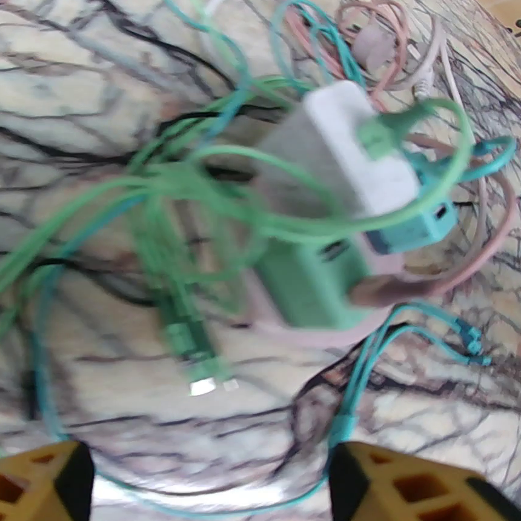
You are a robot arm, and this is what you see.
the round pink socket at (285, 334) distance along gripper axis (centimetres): 8.4
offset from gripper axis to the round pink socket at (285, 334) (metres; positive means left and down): -0.041, 0.028
